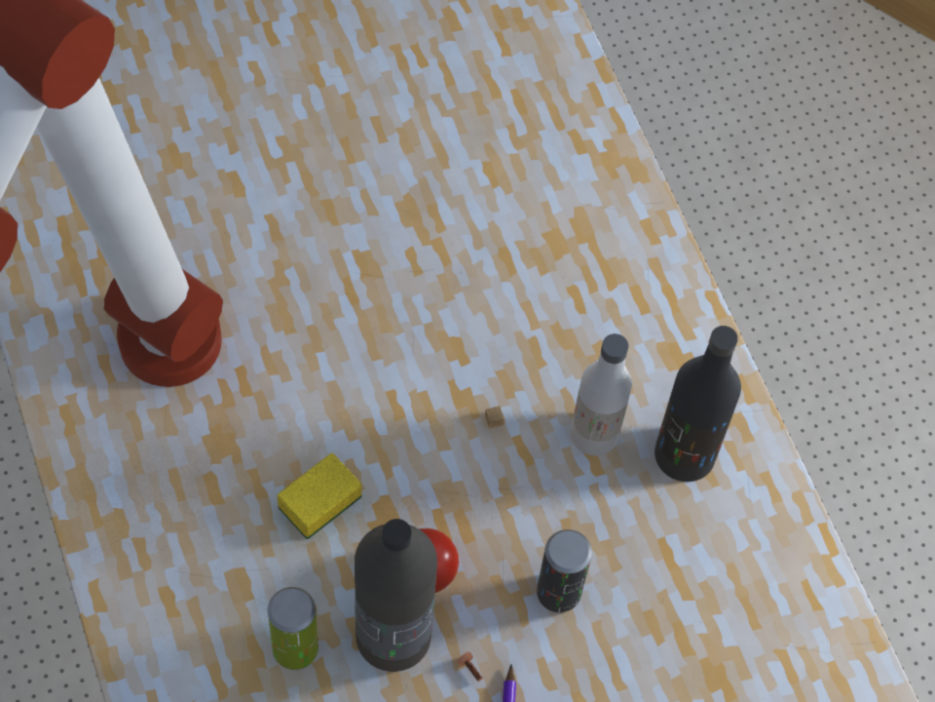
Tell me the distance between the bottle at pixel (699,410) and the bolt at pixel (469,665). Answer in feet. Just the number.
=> 1.3
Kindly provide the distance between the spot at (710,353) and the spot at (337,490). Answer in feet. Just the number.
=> 1.6
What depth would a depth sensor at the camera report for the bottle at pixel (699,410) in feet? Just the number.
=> 7.3
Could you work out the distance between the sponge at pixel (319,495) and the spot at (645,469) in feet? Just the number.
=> 1.3
